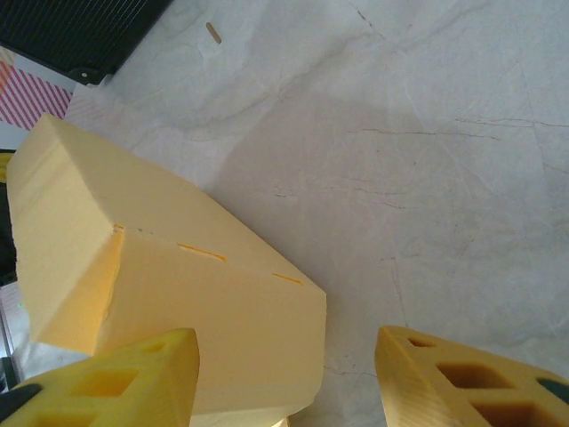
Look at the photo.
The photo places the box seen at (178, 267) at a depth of 10.3 centimeters.
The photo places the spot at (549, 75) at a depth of 13.5 centimeters.
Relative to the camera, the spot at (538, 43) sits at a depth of 14.0 centimeters.
